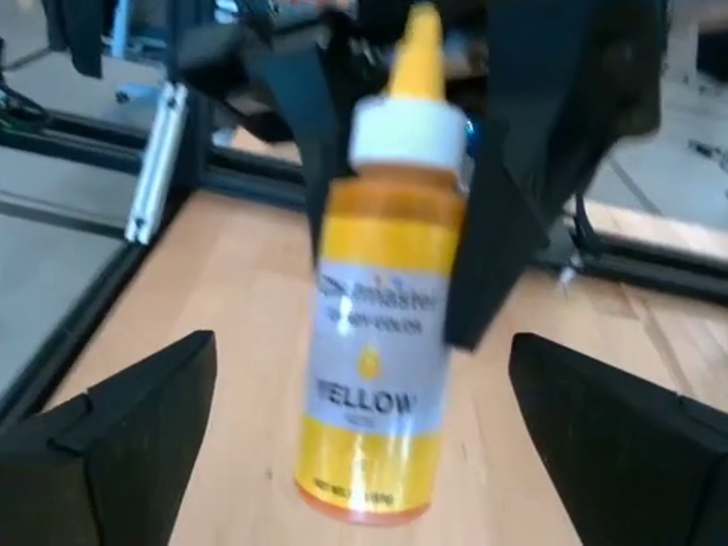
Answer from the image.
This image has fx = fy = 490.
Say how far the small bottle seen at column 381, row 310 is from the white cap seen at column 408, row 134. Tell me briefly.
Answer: It comes to 3.9cm.
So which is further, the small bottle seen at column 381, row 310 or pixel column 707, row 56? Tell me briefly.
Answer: Probably pixel column 707, row 56.
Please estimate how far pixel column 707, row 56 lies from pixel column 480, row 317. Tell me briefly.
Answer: 9.7cm or so.
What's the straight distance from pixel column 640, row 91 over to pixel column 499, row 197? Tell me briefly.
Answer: That's roughly 4.6cm.
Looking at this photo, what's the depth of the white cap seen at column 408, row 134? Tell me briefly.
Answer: It's about 11.1cm away.
